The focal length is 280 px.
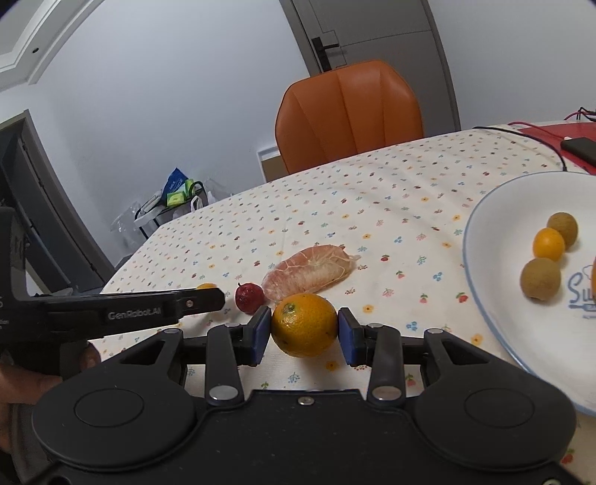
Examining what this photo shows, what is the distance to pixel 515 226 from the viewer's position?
0.16 meters

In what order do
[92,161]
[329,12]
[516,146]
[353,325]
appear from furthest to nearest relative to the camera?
1. [92,161]
2. [329,12]
3. [516,146]
4. [353,325]

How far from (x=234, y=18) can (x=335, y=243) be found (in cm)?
179.9

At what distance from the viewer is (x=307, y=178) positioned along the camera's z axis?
0.43m

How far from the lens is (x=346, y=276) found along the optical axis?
21.6cm

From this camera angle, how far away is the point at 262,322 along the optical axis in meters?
0.11

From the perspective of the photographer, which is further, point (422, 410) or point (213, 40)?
point (213, 40)

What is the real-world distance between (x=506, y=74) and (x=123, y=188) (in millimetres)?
2715

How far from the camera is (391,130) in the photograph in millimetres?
781

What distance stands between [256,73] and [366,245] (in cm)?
169.2

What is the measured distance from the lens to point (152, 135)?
1.72 m

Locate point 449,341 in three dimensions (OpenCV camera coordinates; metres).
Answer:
(0.048, 0.031, 0.080)

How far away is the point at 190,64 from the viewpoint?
143.3 centimetres

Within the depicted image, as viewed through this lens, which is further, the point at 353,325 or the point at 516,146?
the point at 516,146

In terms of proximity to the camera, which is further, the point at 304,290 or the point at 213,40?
the point at 213,40

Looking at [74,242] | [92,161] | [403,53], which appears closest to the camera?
[403,53]

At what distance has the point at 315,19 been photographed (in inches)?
49.24

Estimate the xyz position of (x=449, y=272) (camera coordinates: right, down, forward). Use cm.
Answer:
(9.8, 1.8, 17.3)

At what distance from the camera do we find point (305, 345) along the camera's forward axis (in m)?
0.12

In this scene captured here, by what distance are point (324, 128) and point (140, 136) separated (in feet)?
5.37

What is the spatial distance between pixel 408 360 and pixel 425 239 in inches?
5.52

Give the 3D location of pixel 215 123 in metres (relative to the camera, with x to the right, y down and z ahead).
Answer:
(-0.614, -0.831, 1.686)

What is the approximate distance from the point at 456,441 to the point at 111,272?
10.074 ft
